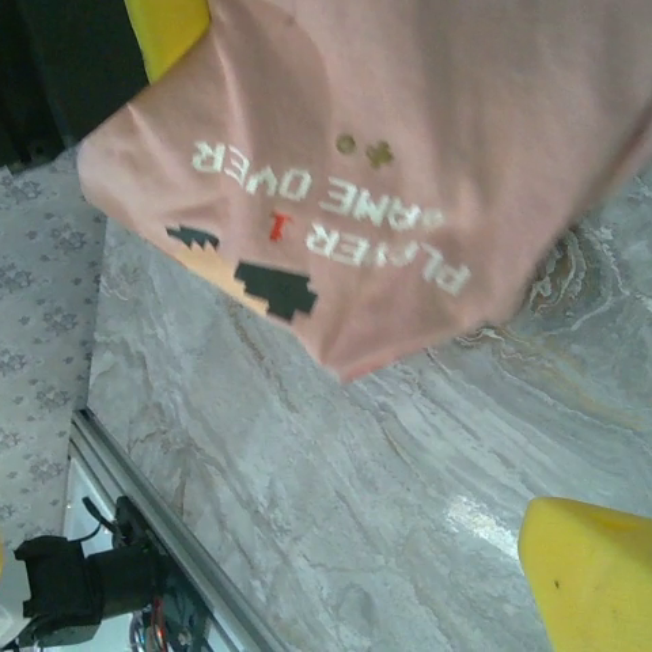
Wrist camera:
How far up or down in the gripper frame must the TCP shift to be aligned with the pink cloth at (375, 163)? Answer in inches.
up 1.7in
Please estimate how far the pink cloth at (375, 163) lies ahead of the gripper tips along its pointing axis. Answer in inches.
5.3in
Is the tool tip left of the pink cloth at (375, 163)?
yes
